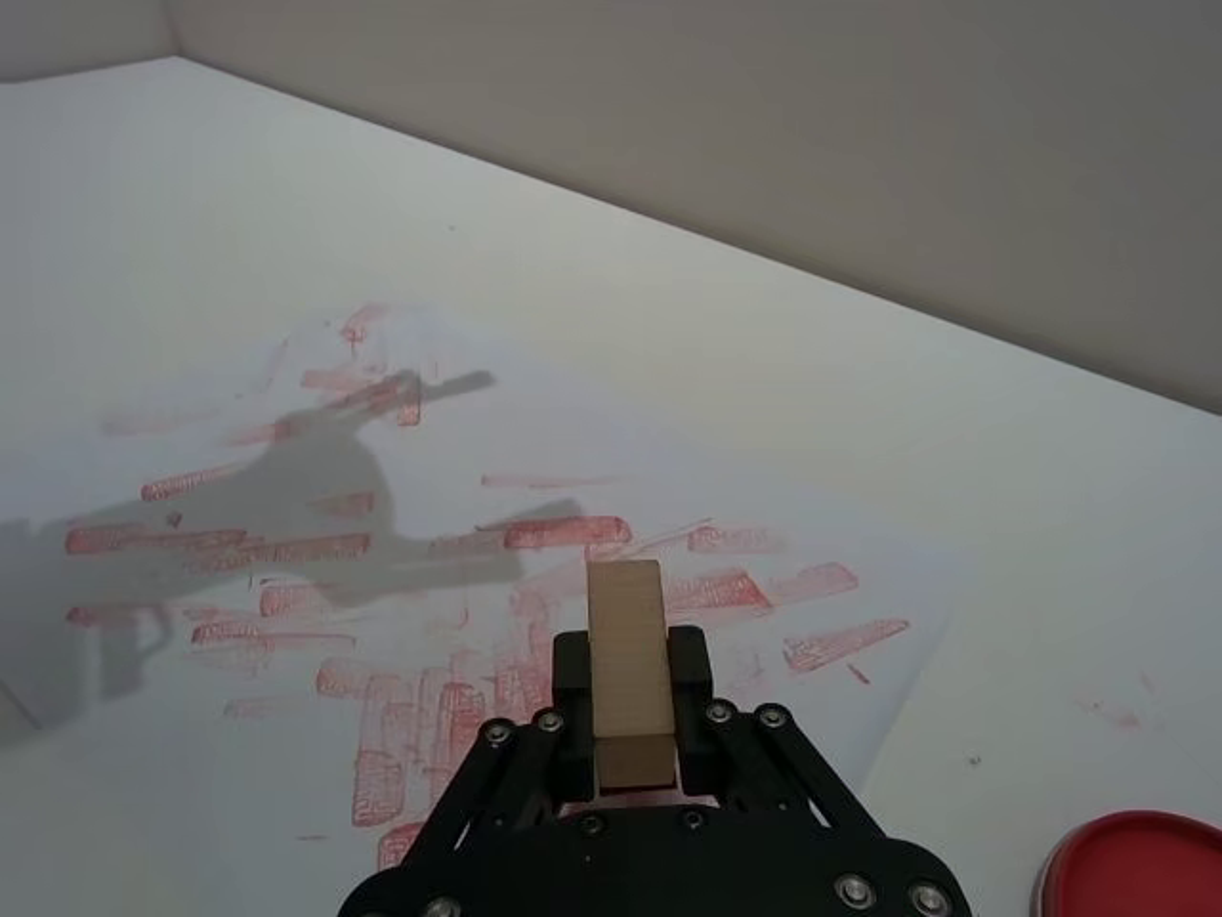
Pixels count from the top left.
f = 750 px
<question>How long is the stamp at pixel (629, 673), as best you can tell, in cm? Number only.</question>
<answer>4.9</answer>
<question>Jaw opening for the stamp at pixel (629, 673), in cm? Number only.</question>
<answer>1.7</answer>
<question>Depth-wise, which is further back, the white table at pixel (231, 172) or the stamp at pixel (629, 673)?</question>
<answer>white table</answer>
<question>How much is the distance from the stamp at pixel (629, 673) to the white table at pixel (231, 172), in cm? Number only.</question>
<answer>46.0</answer>
